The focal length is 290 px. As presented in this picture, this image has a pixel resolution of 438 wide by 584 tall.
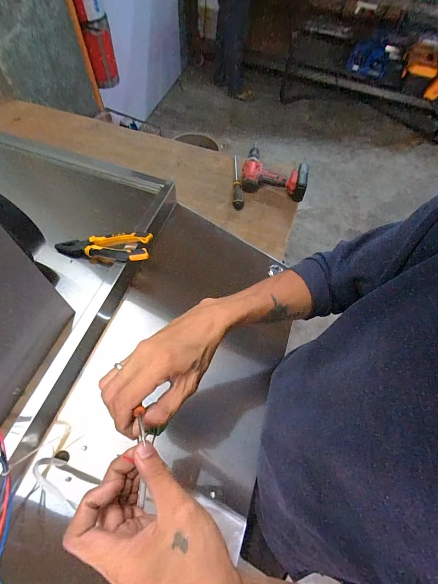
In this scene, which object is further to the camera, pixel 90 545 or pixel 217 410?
pixel 217 410

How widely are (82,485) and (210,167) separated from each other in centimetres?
91.3

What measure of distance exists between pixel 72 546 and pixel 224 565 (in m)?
0.11

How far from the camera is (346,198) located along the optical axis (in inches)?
76.83

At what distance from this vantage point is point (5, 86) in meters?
1.08

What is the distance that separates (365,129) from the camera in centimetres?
227.0

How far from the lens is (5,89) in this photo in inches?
42.63

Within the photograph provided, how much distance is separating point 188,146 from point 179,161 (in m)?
0.08

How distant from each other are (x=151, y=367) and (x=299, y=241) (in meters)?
1.68

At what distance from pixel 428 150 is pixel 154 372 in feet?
9.22

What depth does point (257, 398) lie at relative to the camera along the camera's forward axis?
2.228ft

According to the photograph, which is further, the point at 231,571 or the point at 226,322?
the point at 226,322

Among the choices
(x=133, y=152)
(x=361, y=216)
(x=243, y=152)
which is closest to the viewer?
(x=133, y=152)

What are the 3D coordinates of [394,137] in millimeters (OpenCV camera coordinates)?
(1352, -1192, 2253)

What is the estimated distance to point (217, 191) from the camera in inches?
36.46

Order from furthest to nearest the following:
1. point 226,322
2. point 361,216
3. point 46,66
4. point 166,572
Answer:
point 361,216
point 46,66
point 226,322
point 166,572

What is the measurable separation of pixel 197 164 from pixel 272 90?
1617mm

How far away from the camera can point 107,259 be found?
1.620 ft

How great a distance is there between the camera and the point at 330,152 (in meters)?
2.14

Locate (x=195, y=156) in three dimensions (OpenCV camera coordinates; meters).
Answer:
(-0.080, -0.464, 0.998)

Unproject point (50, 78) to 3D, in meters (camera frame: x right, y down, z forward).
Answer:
(-0.695, -0.879, 1.202)

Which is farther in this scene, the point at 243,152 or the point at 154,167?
the point at 243,152

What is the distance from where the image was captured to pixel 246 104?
7.564 feet
